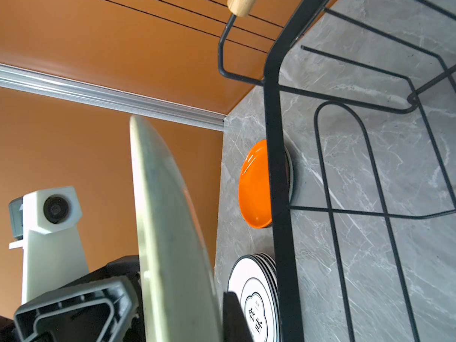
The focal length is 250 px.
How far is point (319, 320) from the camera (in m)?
0.324
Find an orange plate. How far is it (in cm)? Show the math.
Pixel: (255, 207)
Opposite edges: (251, 149), (256, 228)
Span in the image = sqrt((256 - 251)^2 + (228 - 149)^2) = 79 px
Physical span: about 14.5 cm
Depth = focal length * physical span / span in the image = 250 * 14.5 / 79 = 45.9 cm
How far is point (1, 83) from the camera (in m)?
0.679
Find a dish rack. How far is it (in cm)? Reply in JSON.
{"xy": [318, 2], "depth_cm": 17.2}
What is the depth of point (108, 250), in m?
0.680
